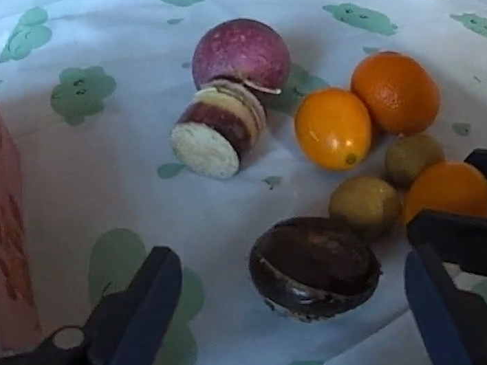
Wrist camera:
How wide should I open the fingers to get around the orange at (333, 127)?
about 3.4 cm
